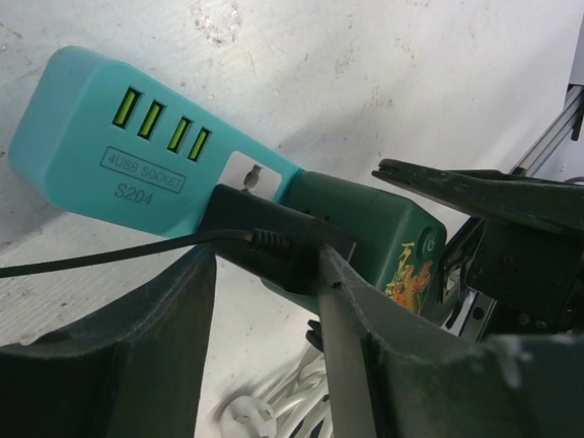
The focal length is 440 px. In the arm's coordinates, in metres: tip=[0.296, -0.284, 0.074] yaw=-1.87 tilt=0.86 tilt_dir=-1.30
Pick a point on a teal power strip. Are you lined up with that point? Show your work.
Teal power strip: pixel (125, 152)
Where the gripper would land if lowered straight down: (256, 248)
Offset right in the picture: about -0.028 m
Offset up in the picture: about 0.034 m
Picture right, in the arm's axes = (cos(yaw), sin(yaw)) = (cos(-1.87), sin(-1.87)) = (-0.295, -0.956)
Picture up, in the arm's axes = (-sin(yaw), cos(yaw)) = (0.956, -0.295)
Move = offset right * picture right + offset up * picture up = -0.028 * (-0.295, -0.956) + 0.034 * (0.956, -0.295) = (0.041, 0.017) m
Target = tip + move = (0.296, -0.284) + (0.041, 0.017) = (0.337, -0.267) m
Distance to move = sqrt(0.041^2 + 0.017^2) = 0.044 m
Lined up (within 0.02 m)? 0.044 >= 0.02, so no
